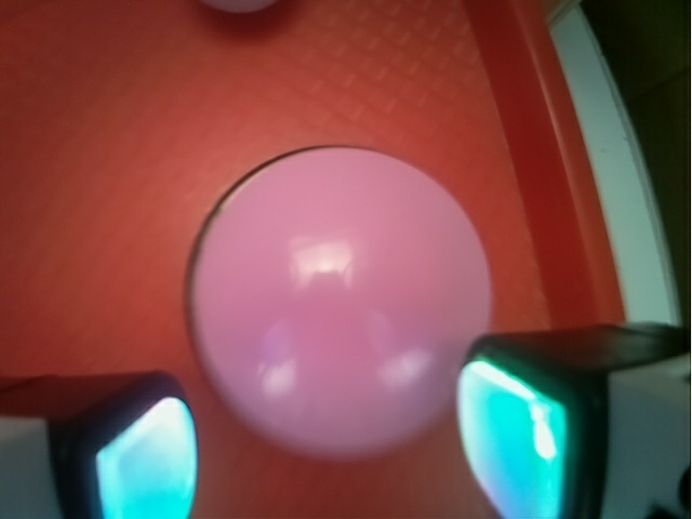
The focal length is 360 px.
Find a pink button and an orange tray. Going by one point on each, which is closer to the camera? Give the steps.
Pink button: at (340, 289), depth ≈ 8.4 cm
Orange tray: at (141, 107), depth ≈ 12.2 cm
Compare the depths: 8.4 < 12.2
Answer: pink button
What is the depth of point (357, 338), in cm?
8.3
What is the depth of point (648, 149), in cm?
13.9
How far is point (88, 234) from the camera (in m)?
0.12
